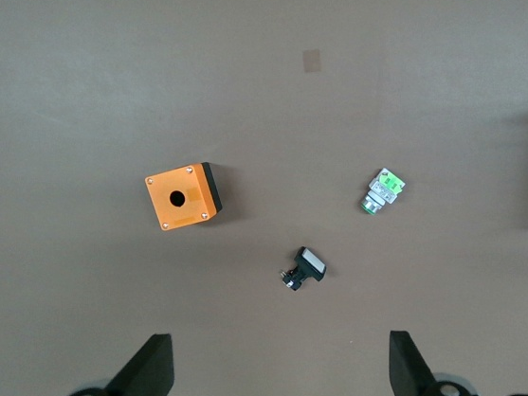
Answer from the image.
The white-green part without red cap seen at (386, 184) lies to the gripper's right.
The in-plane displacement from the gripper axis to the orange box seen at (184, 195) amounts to 15.4 centimetres left and 4.2 centimetres up.
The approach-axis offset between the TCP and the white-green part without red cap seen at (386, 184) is 35.2 centimetres.
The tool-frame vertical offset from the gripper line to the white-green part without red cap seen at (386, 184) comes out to 5.6 centimetres up.
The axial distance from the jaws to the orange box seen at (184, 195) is 33.2 centimetres.
